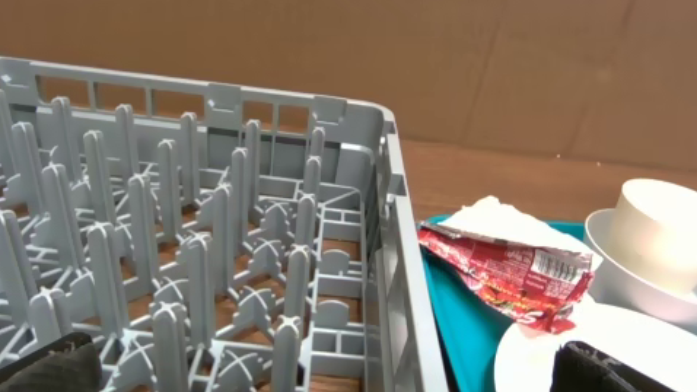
(1) How far from the camera would you say the spot at pixel <242, 327> is? [cm] Return JSON.
Solution: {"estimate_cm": 29.6}
(2) Depth estimate for the spot at pixel <436, 75>, please. [cm] Return JSON.
Solution: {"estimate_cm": 58.6}
(3) Estimate how far from the lens the spot at pixel <537, 50> is. [cm] Return JSON.
Solution: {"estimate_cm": 57.1}
(4) From where the camera is, is the spot at pixel <22, 166> the more distant one compared to the spot at pixel <496, 378>? Return JSON.
Solution: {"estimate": true}
(5) Tell me the distance from the viewpoint to the spot at pixel <118, 10>. [cm] Return JSON.
Solution: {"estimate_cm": 54.6}
